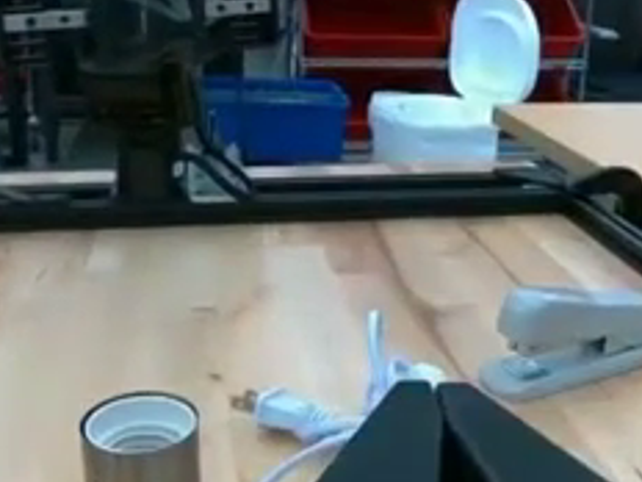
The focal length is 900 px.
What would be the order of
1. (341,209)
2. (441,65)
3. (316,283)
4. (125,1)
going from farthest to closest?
(441,65)
(341,209)
(316,283)
(125,1)

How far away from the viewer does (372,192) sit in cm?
77.3

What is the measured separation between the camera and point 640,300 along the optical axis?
0.507 metres

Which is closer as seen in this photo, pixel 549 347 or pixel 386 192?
pixel 549 347

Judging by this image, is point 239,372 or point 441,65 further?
point 441,65

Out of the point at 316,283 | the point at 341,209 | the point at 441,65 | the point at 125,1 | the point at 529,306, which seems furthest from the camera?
the point at 441,65

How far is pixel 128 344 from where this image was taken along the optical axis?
0.529 m

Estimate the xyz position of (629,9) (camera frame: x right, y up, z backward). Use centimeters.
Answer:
(124.0, 92.6, -354.3)

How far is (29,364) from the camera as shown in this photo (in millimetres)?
506

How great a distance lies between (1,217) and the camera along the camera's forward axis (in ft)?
2.334

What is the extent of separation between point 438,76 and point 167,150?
2.531 meters

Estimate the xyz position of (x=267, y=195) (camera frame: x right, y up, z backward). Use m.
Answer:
(-0.045, 0.038, -0.754)

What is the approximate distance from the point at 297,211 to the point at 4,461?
380 millimetres

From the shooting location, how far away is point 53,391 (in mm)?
475

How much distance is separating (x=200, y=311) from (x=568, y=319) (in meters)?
0.234

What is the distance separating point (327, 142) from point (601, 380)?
88.29 inches

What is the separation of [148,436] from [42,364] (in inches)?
8.78

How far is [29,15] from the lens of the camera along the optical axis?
577 mm

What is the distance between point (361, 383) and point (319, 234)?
252mm

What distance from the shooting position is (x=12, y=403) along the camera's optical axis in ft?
1.527

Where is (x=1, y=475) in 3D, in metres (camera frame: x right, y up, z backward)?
(-0.144, -0.106, -0.404)

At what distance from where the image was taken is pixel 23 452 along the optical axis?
42.1 centimetres
